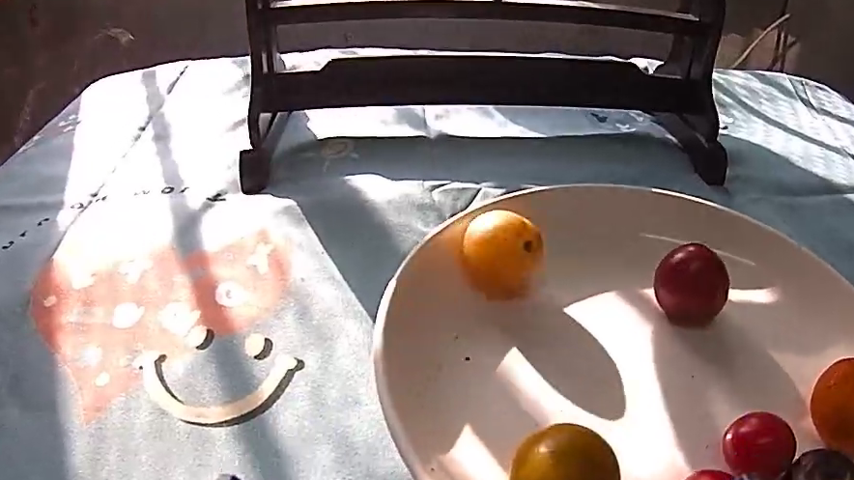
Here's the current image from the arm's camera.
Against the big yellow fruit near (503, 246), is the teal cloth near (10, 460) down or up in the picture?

Down.

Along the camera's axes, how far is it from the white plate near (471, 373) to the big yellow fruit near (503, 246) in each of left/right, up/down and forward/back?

15 mm right, 58 mm up, 20 mm forward.

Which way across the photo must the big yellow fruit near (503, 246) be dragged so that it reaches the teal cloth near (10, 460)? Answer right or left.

Left.

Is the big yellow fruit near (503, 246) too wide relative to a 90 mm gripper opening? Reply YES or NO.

NO.

